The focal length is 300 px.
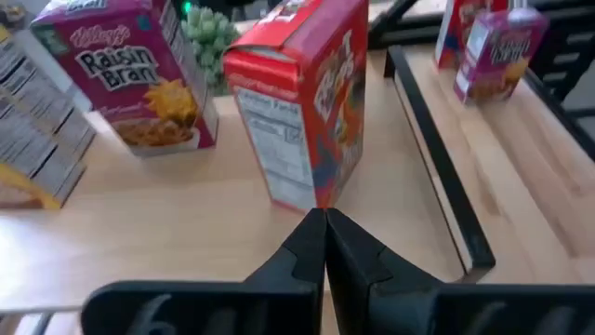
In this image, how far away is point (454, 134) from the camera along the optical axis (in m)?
0.44

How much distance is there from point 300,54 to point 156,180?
0.597 feet

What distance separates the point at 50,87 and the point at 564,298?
0.33 meters

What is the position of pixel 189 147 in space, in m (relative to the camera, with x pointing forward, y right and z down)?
(0.261, -0.096, -0.020)

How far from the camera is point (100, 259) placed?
0.696 feet

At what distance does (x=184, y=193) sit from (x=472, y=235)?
0.20 m

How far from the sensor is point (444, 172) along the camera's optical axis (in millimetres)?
187

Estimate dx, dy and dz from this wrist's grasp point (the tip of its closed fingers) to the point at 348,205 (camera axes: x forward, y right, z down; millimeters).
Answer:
(108, 25, 6)

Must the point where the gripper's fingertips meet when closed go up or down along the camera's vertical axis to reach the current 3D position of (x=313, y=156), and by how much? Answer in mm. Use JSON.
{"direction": "up", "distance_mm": 26}

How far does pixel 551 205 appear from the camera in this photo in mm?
354

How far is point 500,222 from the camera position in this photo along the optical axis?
0.35 meters

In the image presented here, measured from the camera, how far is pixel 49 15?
17.2 centimetres

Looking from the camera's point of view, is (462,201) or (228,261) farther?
(228,261)

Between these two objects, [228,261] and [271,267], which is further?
[228,261]

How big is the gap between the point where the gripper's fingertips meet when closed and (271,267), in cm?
4.9

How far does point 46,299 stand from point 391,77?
12.99 inches

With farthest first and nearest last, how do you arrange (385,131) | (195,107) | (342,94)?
(385,131) > (195,107) > (342,94)

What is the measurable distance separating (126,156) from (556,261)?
0.45m

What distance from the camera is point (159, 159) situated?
0.27 m

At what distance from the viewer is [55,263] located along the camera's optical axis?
214mm

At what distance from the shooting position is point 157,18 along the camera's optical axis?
7.00 inches

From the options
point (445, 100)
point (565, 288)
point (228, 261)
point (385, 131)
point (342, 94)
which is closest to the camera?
point (565, 288)

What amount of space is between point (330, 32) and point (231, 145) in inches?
6.09

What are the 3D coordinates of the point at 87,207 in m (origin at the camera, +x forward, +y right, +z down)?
(0.242, -0.172, 0.030)

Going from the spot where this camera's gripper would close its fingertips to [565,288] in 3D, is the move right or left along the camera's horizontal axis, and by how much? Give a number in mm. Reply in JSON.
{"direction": "right", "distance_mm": 22}

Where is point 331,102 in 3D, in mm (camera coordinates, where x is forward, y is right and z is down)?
(160, 17, -36)

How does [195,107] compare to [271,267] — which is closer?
[271,267]
